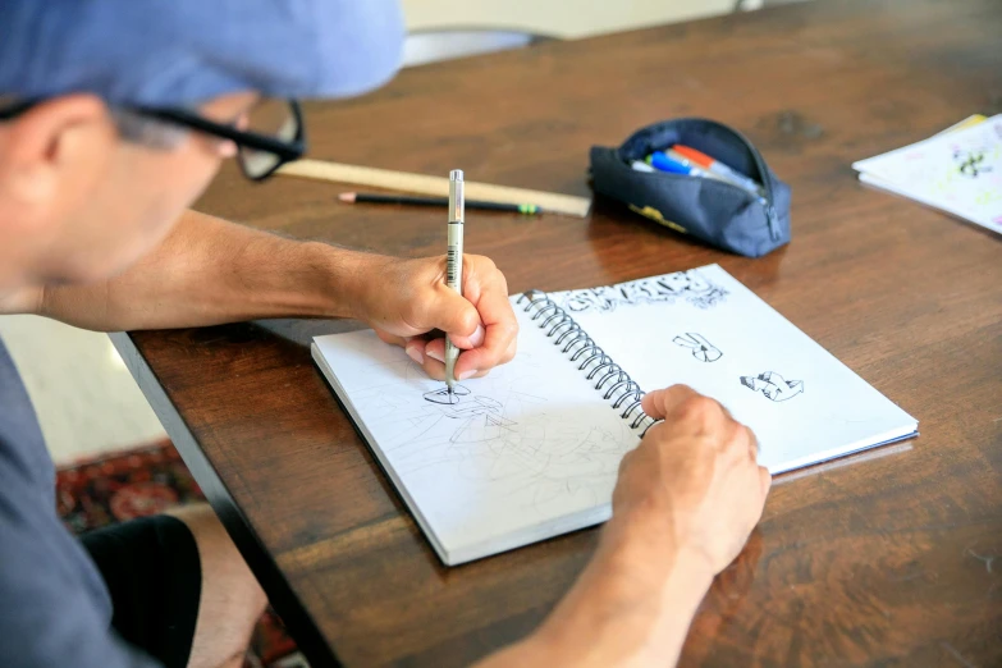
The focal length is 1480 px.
<question>How wide is the pencil from the gripper's point of view, in centimeters? Leave out the unit.</question>
<answer>0.6</answer>
<question>I need the length of the silver pen near 453,264. Use centimeters. Leave out the unit.</question>
<answer>13.4</answer>
<question>What is the maximum extent of the spiral notebook, in centimeters? Leave out the unit.</question>
<answer>29.3</answer>
